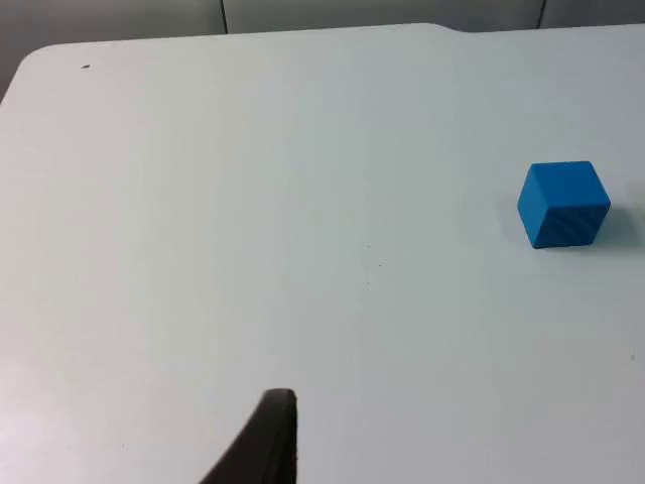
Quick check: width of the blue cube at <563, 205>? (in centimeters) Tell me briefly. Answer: In reality, the blue cube at <563, 205> is 7.8 cm wide.
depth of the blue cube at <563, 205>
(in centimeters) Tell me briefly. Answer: The blue cube at <563, 205> is at a depth of 48.2 cm.
